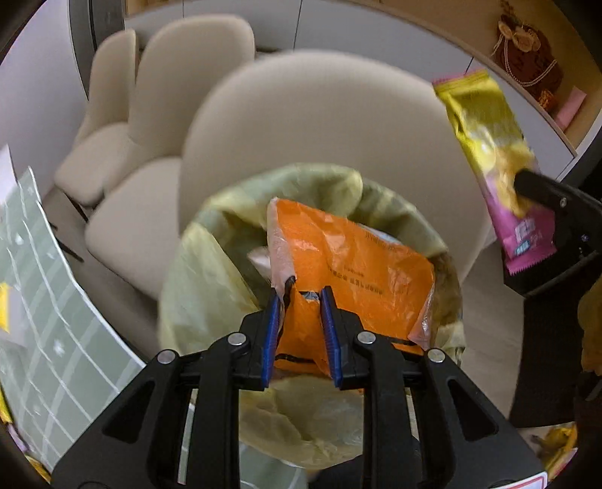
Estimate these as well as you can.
Input: Where in the image do you see a beige chair, and how far from the camera (in cm)?
Output: (320,124), 17.5 centimetres
Input: Which one is closer to the lens, the surface at (352,330) or the pale green bag at pixel (211,263), in this image?
Output: surface at (352,330)
Input: how far apart the surface at (281,408) and the surface at (295,291)
I need it in cm. Number only.
Output: 7.2
Input: How do the surface at (320,139) and the orange plastic bag compare, which is closer to the camera?
Output: orange plastic bag
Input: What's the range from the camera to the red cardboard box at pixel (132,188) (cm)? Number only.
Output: not in frame
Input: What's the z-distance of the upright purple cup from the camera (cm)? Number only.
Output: no upright purple cup visible
